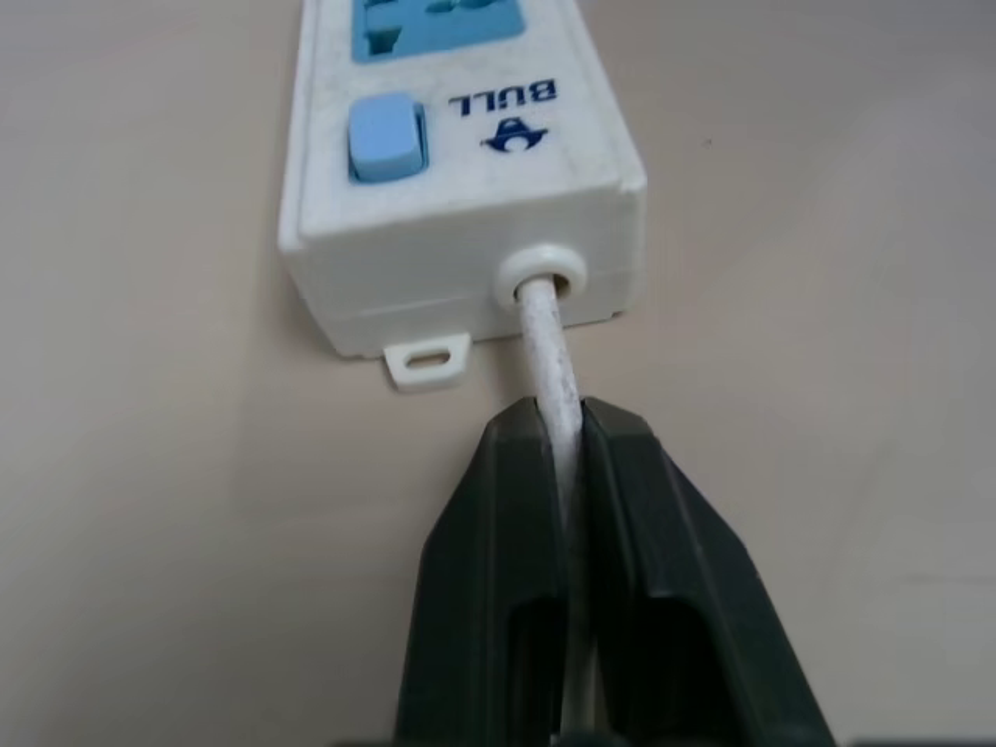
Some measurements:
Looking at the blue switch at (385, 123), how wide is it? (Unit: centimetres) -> 1.2 cm.
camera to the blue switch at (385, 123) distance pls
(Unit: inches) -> 3.8 in.
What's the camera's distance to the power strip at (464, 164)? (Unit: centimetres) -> 9.5 cm.
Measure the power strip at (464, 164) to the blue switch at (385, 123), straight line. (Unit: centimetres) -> 1.5 cm.
